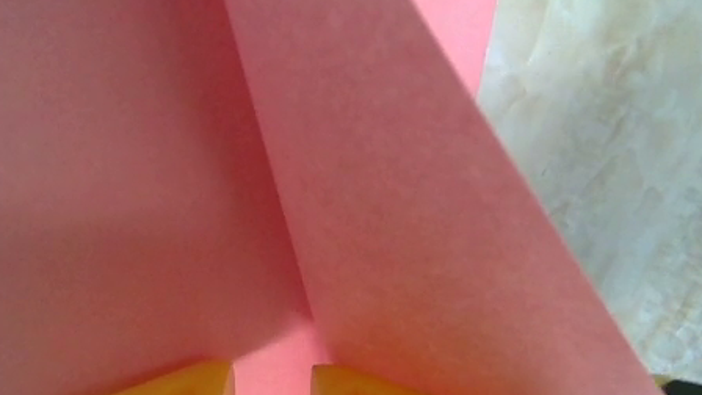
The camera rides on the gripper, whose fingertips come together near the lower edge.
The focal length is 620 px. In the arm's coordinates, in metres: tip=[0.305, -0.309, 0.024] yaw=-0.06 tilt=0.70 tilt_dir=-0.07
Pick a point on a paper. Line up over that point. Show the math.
Paper: pixel (82, 232)
Where the gripper would land: (254, 373)
Gap right in the picture ≈ -0.023 m
Gap up in the picture ≈ 0.033 m
Picture right, in the arm's axes = (cos(yaw), sin(yaw)) = (cos(-0.06), sin(-0.06)) = (0.998, -0.060)
Picture up, in the arm's axes = (-sin(yaw), cos(yaw)) = (0.060, 0.998)
Move = gap right · picture right + gap up · picture up = -0.023 · (0.998, -0.060) + 0.033 · (0.060, 0.998) = (-0.021, 0.034) m
Target = tip + move = (0.305, -0.309) + (-0.021, 0.034) = (0.284, -0.275) m
Length of the move = √((-0.021)² + 0.034²) = 0.040 m
Lined up already (within 0.02 m)? 0.040 ≥ 0.02, so no
